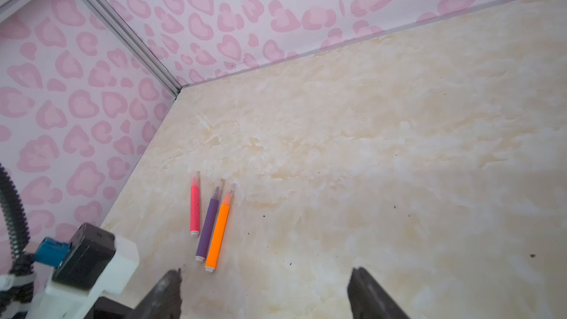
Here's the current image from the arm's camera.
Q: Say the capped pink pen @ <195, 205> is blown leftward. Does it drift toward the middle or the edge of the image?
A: the edge
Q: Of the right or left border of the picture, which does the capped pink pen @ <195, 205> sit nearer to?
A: left
